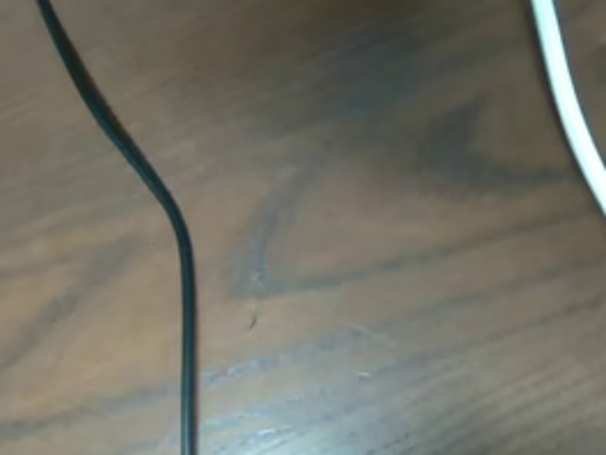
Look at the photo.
**Question:** How far away from the viewer does the spot at pixel 357,250 sit?
**Answer:** 12.1 inches

**Question:** depth of the spot at pixel 252,328
**Answer:** 12.2 inches

**Question:** What is the distance between the spot at pixel 508,442 and the spot at pixel 540,113, measured point to point?
**Answer:** 5.1 inches

**Question:** How far from the spot at pixel 252,328 is the spot at pixel 307,376?
**Answer:** 1.2 inches

